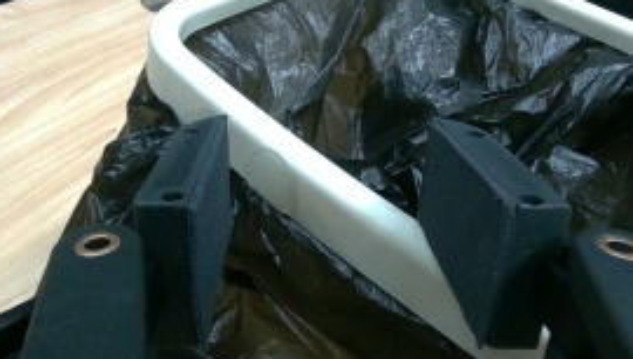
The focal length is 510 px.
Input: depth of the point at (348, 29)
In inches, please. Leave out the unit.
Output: 7.9
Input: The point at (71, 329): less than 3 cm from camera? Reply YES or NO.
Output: NO
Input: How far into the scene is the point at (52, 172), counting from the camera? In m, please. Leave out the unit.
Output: 0.302
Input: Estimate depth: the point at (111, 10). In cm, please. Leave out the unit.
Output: 42.5
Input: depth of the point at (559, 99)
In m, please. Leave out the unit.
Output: 0.191
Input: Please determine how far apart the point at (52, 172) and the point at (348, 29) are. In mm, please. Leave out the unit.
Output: 209
